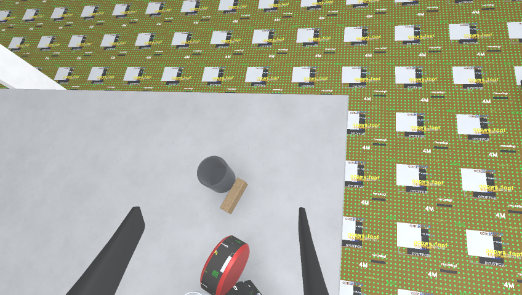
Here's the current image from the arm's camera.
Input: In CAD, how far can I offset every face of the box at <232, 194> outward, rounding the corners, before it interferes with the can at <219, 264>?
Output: Approximately 4.3 centimetres
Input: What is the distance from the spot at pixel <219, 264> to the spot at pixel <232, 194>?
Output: Approximately 12.6 centimetres
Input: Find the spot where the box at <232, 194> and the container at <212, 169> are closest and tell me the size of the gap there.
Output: Approximately 0.7 centimetres
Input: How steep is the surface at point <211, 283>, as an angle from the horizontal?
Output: Approximately 34 degrees
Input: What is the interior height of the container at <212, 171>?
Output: Approximately 5.0 centimetres
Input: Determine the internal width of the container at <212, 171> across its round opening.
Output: Approximately 4.7 centimetres
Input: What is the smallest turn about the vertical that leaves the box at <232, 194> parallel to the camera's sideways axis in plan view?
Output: Approximately 60 degrees
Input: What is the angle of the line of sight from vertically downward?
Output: Approximately 24 degrees
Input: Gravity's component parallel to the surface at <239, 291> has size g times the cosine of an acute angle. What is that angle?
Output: Approximately 89 degrees
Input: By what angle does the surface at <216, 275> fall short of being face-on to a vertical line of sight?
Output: Approximately 13 degrees
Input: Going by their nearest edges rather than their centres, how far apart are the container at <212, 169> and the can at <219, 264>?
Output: Approximately 8.1 centimetres
